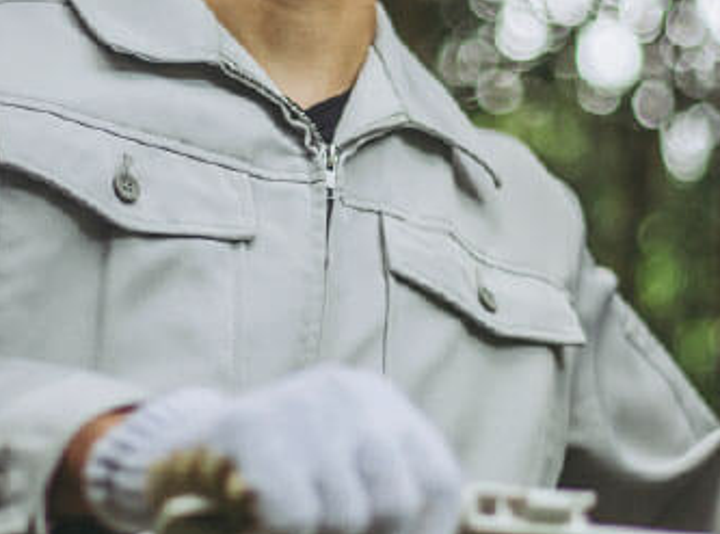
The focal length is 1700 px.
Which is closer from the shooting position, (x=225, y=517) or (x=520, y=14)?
(x=225, y=517)

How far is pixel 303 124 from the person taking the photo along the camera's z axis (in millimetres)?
2194

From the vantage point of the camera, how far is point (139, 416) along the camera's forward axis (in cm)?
134

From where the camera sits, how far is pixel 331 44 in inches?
93.3

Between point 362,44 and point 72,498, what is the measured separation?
1160mm

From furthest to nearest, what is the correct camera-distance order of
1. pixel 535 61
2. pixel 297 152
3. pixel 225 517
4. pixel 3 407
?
pixel 535 61, pixel 297 152, pixel 3 407, pixel 225 517

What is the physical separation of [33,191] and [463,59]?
20.9 feet

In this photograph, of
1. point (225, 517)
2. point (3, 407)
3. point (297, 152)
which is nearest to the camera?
point (225, 517)

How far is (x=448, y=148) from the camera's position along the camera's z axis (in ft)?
7.83

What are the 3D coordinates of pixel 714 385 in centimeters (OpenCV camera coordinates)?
(161, 54, 774)

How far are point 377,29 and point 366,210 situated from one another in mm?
384

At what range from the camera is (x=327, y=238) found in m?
2.15

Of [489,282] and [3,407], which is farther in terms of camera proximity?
[489,282]

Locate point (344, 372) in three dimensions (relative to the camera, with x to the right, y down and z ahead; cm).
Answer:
(-1, 8, 123)

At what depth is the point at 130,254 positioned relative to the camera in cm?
202

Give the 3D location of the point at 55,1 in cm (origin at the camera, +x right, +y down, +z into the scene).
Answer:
(-40, -35, 225)

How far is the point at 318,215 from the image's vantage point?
215 cm

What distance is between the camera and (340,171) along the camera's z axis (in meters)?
2.19

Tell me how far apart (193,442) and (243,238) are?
841 millimetres

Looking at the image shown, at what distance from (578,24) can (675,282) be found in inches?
73.9

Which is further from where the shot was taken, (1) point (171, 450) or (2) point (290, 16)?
(2) point (290, 16)

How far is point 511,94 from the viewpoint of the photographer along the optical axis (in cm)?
841

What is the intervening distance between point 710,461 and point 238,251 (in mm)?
786
